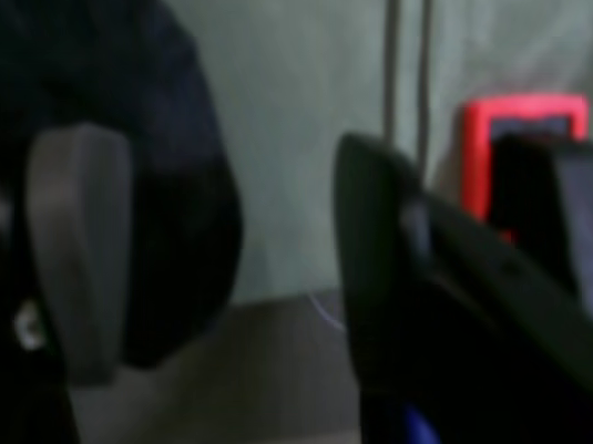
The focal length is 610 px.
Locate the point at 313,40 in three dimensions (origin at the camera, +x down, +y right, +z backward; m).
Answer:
(-0.044, 0.003, -0.147)

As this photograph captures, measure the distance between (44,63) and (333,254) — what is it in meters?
0.08

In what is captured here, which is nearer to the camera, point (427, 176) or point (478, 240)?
point (478, 240)

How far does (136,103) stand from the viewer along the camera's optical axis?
0.12 meters

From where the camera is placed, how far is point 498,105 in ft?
0.50

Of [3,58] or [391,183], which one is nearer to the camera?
[391,183]

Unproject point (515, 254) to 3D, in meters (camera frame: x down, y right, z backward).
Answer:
(0.004, 0.029, -0.084)

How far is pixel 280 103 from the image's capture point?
0.15m

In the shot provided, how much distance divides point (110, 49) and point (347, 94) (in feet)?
0.19

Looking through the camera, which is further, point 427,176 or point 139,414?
point 139,414

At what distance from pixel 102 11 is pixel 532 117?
104 mm

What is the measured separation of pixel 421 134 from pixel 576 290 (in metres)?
0.05

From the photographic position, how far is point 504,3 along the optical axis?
154 millimetres

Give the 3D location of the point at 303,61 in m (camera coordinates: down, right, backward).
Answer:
(-0.039, 0.001, -0.148)

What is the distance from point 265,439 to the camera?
3.156 feet

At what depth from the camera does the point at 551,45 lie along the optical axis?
0.520 ft

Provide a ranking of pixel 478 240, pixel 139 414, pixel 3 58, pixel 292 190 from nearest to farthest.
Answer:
pixel 478 240 → pixel 3 58 → pixel 292 190 → pixel 139 414

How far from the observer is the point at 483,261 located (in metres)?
0.08

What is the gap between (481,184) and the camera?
0.516 ft

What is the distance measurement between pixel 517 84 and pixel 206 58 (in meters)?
0.08

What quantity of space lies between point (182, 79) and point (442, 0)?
66 mm

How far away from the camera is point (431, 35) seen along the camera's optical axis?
0.15 meters

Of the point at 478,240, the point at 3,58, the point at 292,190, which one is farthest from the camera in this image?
the point at 292,190
